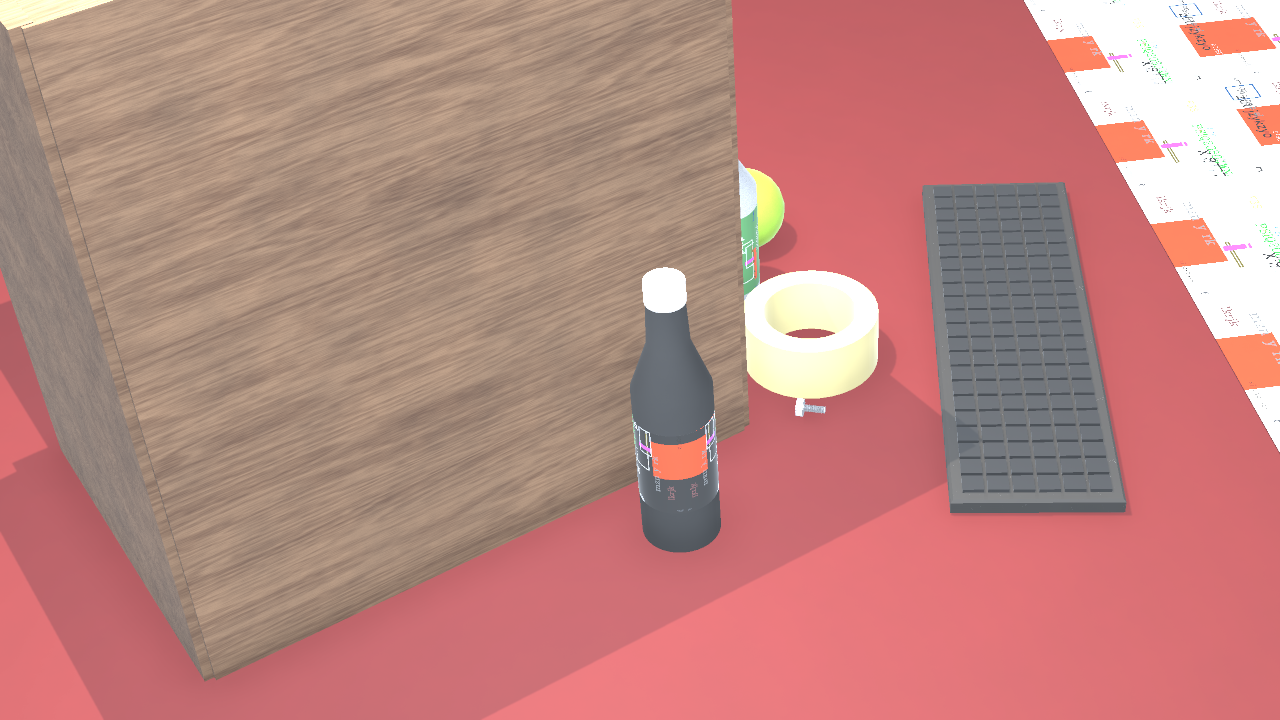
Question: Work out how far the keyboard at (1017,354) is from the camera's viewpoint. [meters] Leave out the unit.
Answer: 1.59

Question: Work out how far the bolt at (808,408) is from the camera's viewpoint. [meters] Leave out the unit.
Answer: 1.56

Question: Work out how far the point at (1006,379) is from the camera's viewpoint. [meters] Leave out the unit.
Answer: 1.56

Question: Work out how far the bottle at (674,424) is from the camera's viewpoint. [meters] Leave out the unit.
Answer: 1.38

